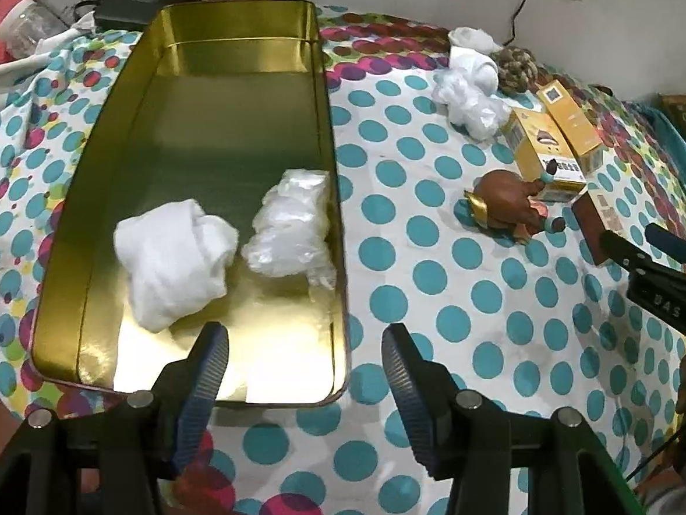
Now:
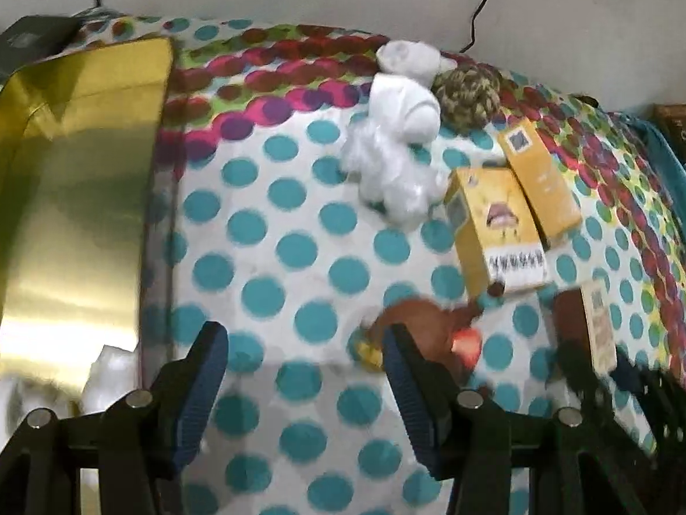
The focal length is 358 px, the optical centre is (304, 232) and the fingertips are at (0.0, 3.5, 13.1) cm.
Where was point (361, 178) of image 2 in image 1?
[448, 109]
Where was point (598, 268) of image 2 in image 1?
[619, 199]
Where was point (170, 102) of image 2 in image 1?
[316, 41]
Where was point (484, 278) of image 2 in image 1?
[541, 168]
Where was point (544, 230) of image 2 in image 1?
[577, 151]
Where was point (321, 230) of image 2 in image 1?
[425, 138]
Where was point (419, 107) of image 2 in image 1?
[485, 65]
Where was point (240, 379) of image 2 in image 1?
[380, 226]
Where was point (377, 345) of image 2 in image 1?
[480, 196]
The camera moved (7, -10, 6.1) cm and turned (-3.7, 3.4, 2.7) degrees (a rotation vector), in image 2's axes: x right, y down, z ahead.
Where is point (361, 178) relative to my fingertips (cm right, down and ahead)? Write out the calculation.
In image 1: (448, 109)
Lens distortion: too large to triangulate
Depth: about 22.2 cm
Right of the camera = (x - centre x) * depth / focal length = (361 - 304) * 22.2 / 358 = 3.5 cm
Down from the camera = (y - centre y) * depth / focal length = (178 - 232) * 22.2 / 358 = -3.3 cm
Offset = (right, down, depth) - fingertips = (3.5, -3.3, 22.2) - (0.0, 3.5, 13.1) = (3.5, -6.8, 9.1) cm
Is that point where the fingertips would close? no
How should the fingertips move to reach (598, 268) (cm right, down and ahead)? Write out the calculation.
In image 1: (619, 199)
Lens distortion: too large to triangulate
Depth: about 22.6 cm
Right of the camera: about 24.9 cm
Down from the camera: about 3.0 cm
Offset = (right, down, depth) - fingertips = (24.9, 3.0, 22.6) - (0.0, 3.5, 13.1) = (24.9, -0.5, 9.5) cm
Is that point where the fingertips would close? no
